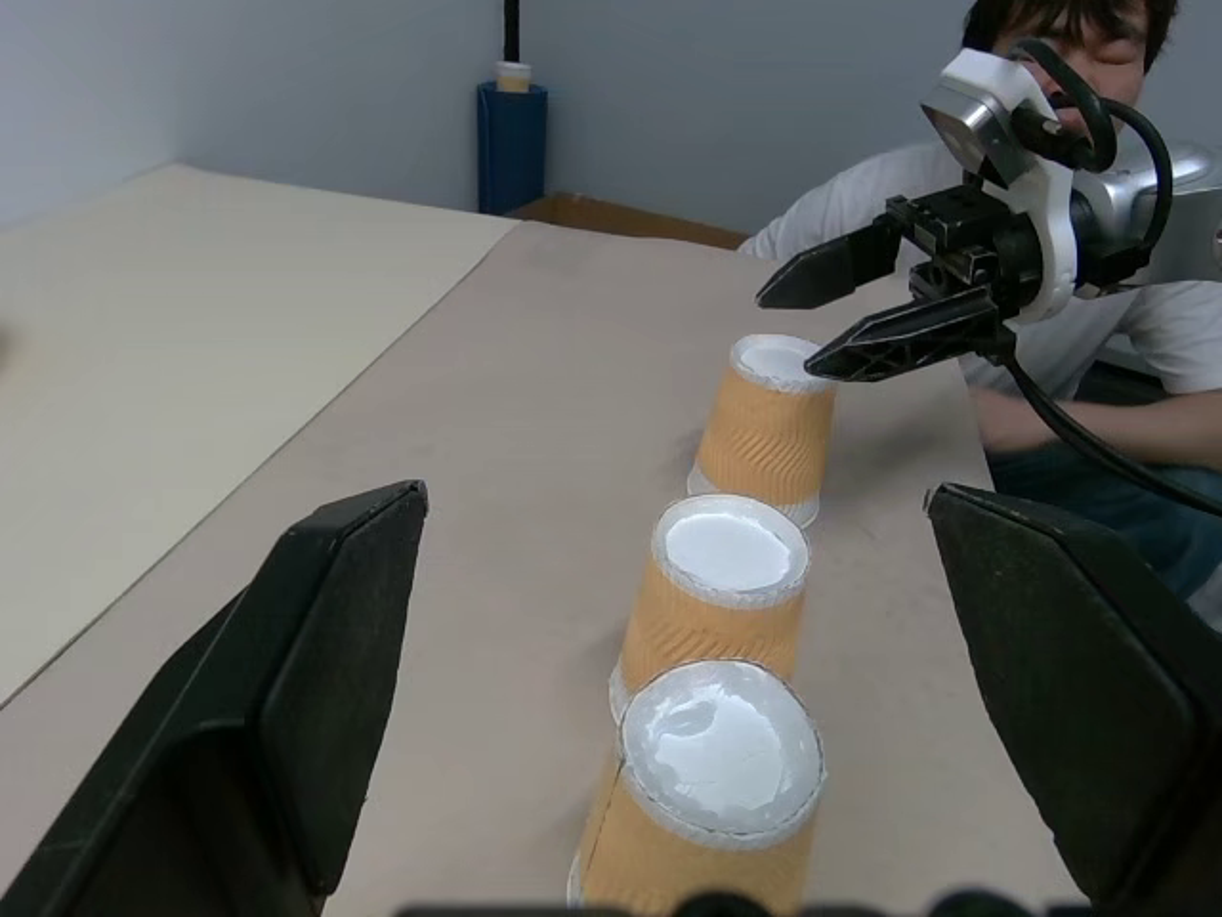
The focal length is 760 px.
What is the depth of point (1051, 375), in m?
0.858
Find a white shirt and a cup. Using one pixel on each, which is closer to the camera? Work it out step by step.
White shirt: at (1173, 323), depth ≈ 79.5 cm
Cup: at (770, 425), depth ≈ 35.2 cm
Depths: 35.2 < 79.5
Closer to the camera: cup
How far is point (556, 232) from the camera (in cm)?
69.4
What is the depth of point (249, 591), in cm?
7.0
